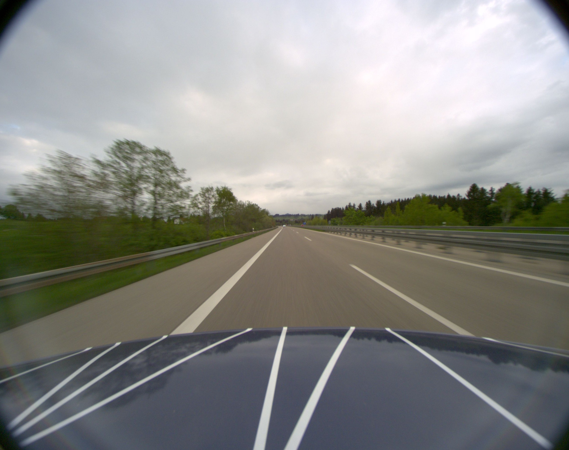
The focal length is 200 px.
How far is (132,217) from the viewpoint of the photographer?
18.8 metres

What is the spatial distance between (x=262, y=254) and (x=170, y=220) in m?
13.4

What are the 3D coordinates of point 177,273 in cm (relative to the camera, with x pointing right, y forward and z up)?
(-408, 753, -174)

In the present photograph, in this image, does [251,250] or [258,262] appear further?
[251,250]

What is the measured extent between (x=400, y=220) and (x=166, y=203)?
44.9m

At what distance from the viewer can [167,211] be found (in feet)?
65.3

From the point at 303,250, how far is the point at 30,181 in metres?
19.5

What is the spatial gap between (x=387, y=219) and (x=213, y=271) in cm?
5594

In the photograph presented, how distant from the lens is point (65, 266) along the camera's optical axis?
10411 millimetres

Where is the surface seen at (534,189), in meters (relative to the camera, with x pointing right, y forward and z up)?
(90.07, 72.24, 13.62)

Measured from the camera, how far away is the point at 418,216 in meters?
41.0

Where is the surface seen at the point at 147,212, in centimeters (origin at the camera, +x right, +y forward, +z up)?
(-1485, 2146, 161)

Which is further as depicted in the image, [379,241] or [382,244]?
[379,241]

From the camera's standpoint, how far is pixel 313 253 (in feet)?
36.3

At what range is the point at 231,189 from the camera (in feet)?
139

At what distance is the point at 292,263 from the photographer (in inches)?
342

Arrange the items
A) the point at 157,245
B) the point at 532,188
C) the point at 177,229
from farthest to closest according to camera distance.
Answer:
the point at 532,188, the point at 177,229, the point at 157,245

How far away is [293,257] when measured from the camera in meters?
10.1

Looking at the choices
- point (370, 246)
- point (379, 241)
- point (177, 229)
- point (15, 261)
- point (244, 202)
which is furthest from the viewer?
point (244, 202)

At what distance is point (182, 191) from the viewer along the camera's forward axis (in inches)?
812

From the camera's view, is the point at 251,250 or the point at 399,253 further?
the point at 251,250

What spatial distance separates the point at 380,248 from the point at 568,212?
24590 mm

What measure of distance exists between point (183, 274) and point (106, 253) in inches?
341
